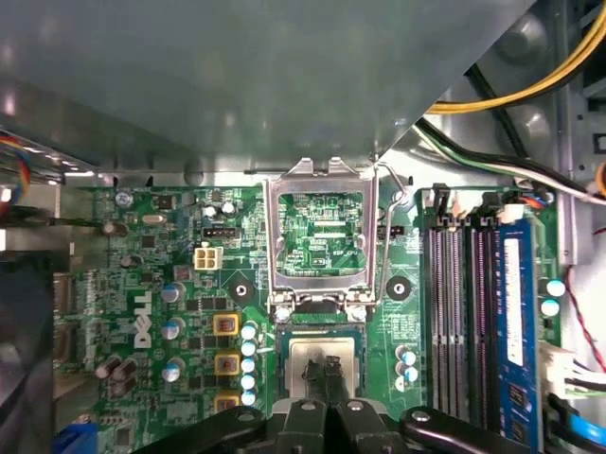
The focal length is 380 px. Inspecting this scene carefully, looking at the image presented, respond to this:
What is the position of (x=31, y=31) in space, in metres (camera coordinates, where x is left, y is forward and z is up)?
(0.048, 0.066, 0.036)

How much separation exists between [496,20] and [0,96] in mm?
113

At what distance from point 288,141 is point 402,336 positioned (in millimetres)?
109

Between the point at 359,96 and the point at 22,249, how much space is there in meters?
0.141

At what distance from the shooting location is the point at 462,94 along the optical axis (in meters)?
0.197

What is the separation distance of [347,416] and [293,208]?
0.333 ft

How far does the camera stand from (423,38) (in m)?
0.069

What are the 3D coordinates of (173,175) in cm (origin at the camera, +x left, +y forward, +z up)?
(6.5, 18.6, 2.8)

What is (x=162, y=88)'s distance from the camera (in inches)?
3.54

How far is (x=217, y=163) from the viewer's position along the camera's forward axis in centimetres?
16.8

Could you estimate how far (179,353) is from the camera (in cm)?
17.6

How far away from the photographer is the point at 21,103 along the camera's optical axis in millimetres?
98

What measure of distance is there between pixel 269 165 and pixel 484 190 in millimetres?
105

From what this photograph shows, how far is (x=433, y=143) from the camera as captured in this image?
175 millimetres

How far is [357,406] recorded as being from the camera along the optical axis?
11.0cm

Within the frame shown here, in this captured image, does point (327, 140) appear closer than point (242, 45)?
No

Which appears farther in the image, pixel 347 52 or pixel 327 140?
pixel 327 140

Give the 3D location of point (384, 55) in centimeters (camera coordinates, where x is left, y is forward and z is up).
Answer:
(-1.6, 7.5, 3.5)

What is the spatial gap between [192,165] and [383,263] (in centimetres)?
10.1

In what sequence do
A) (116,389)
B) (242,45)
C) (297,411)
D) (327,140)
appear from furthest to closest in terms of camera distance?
(116,389)
(327,140)
(297,411)
(242,45)

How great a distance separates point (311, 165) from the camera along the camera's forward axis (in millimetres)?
153

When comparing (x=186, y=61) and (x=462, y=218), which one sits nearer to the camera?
(x=186, y=61)

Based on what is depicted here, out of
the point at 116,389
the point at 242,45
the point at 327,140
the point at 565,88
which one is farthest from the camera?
the point at 565,88
